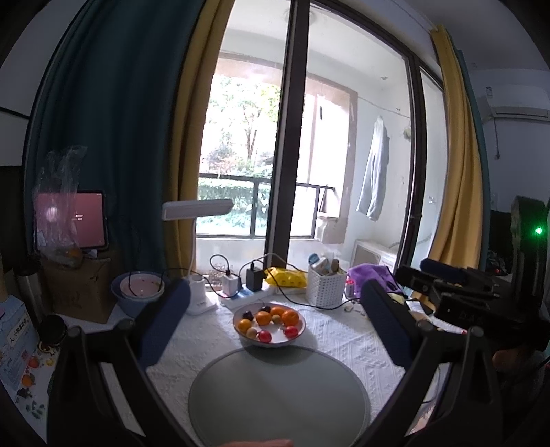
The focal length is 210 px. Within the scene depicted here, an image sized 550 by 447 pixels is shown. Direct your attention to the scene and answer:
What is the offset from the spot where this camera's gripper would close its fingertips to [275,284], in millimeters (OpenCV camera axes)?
(7, 168, 540)

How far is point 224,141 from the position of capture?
664 mm

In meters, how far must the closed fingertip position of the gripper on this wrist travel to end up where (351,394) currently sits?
0.346

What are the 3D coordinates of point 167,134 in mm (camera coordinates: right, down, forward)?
(-260, -215, 440)

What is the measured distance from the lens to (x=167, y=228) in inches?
20.67

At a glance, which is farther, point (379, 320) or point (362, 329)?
point (362, 329)

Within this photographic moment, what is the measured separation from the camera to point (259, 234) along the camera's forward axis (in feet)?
2.667

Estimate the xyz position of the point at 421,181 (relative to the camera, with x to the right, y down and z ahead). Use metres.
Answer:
(0.857, -0.236, 0.988)

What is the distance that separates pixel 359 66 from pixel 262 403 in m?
1.239

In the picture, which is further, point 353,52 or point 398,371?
point 353,52

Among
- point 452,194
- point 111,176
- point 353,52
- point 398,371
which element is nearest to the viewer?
point 398,371

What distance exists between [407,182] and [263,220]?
891 mm

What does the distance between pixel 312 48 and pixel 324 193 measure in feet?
2.126

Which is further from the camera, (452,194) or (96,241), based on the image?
(452,194)

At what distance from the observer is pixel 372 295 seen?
93 mm

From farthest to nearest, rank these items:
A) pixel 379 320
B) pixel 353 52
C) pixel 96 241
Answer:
pixel 353 52 > pixel 96 241 > pixel 379 320

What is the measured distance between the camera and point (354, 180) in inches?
35.72

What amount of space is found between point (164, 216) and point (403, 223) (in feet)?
4.022

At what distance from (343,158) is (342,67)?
0.439 m

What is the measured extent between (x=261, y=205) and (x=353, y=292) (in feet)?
1.490

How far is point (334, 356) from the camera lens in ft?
1.265

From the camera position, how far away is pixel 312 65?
67.5 centimetres

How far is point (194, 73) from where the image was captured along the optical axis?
1.314 feet

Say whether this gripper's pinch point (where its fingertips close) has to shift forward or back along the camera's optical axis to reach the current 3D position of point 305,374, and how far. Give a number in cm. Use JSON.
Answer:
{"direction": "forward", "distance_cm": 20.0}

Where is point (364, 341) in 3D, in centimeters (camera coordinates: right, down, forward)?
(22.6, 29.6, 42.6)

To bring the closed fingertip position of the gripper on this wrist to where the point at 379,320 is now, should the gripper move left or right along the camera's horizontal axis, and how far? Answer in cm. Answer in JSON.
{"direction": "right", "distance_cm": 5.1}

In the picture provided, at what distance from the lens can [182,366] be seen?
31.1 cm
